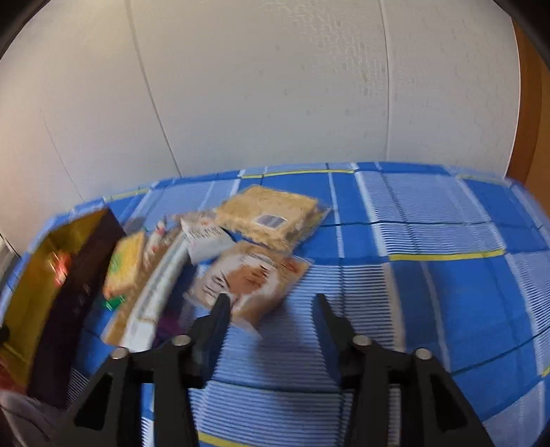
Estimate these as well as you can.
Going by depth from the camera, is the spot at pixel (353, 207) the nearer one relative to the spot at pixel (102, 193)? yes
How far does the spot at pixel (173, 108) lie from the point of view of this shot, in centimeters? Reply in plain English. The range from the camera to the spot at pixel (173, 108) is 31.2 cm.
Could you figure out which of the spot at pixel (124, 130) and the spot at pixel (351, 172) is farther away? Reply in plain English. For the spot at pixel (124, 130) versus the spot at pixel (351, 172), the deeper object is the spot at pixel (124, 130).
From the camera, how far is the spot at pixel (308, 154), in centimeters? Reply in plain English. Along the camera's viewing axis, the spot at pixel (308, 154) is 35.6 cm out.
